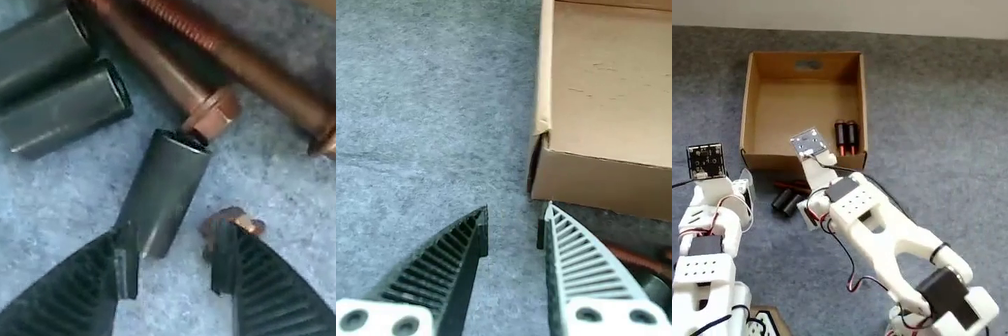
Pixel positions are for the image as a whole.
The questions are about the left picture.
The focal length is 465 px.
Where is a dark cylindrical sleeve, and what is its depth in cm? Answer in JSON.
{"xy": [163, 188], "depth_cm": 13.2}
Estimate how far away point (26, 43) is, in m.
0.13
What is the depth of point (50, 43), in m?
0.13
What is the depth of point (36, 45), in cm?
13.2
